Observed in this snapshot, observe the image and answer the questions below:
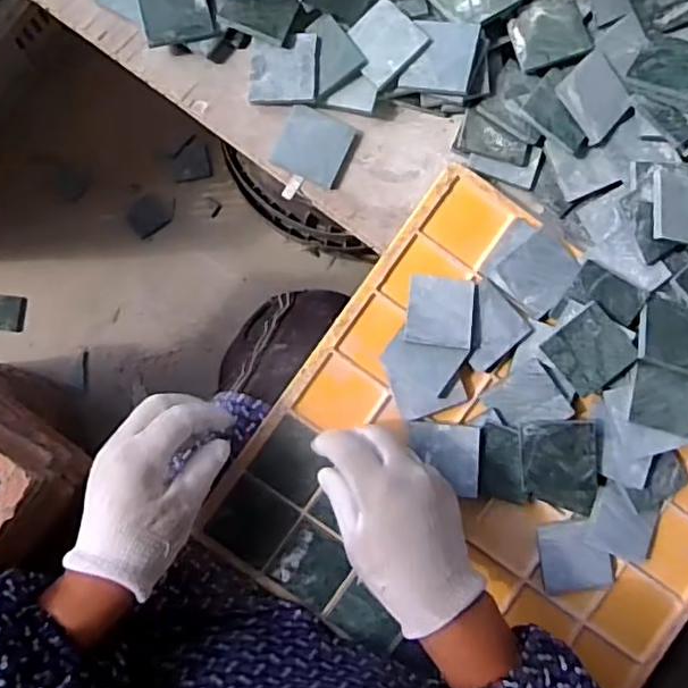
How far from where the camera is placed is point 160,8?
0.457 metres

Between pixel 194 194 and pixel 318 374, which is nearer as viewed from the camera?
pixel 318 374

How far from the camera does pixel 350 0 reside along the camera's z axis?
1.511ft

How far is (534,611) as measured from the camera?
0.476 m

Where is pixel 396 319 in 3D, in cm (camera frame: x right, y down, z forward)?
(3.8, -1.8, 47.2)

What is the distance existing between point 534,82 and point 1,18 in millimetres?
725

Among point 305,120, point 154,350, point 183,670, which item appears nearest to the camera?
point 183,670

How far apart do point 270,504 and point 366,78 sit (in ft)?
1.030

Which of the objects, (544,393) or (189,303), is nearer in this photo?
(544,393)

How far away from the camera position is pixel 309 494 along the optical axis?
47.4 cm

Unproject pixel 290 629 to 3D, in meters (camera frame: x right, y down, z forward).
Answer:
(-0.036, 0.191, 0.452)

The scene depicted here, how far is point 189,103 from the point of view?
0.475m

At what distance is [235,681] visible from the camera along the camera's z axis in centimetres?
40.9

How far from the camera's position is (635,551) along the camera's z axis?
0.476 meters

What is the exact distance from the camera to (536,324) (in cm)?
46.6

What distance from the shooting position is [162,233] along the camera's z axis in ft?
3.181

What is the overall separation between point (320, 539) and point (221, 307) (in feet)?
1.846

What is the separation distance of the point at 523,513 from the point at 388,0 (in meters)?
0.381

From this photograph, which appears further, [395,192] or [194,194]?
[194,194]

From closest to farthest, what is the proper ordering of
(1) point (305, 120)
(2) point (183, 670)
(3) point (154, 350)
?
(2) point (183, 670) < (1) point (305, 120) < (3) point (154, 350)

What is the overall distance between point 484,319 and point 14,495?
334 millimetres

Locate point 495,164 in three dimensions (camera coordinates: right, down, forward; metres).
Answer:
(0.111, -0.132, 0.470)

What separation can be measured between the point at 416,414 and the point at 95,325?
0.646m
